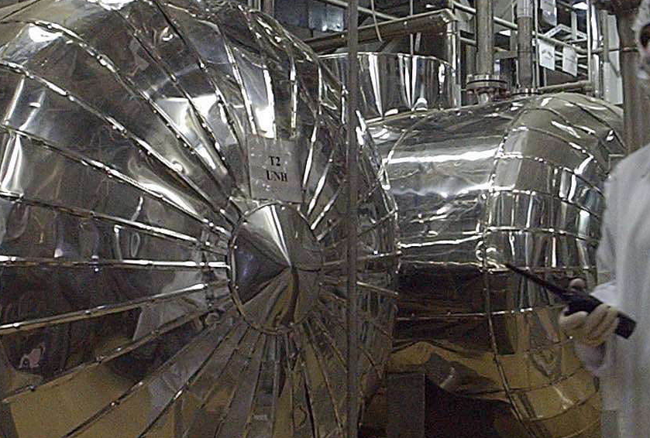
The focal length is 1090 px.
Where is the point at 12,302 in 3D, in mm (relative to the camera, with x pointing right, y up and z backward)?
(-476, -128, -1643)

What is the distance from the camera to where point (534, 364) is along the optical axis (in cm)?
307

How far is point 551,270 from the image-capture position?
3026 millimetres

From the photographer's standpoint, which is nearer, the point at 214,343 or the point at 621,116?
the point at 214,343

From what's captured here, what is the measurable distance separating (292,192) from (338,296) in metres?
0.24

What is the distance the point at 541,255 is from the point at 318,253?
115cm

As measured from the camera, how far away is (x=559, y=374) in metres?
3.10

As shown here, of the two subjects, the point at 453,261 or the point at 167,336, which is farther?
the point at 453,261

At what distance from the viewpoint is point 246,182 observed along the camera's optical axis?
1.94m

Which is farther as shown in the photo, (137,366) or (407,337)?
(407,337)

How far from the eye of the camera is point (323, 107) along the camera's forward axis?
2.20 meters

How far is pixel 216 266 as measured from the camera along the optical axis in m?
1.86

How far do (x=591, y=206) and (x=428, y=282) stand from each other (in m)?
0.51

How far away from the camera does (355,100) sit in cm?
204

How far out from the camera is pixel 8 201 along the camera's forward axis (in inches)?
65.9

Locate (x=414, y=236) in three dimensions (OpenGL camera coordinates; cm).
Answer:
(26, -5, -316)

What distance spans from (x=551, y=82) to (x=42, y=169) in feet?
18.5

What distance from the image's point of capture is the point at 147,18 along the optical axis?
6.44 ft

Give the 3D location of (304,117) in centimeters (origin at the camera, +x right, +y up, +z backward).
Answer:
(-4, 20, -213)

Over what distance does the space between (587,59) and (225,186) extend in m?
5.28

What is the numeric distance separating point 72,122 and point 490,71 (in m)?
2.19
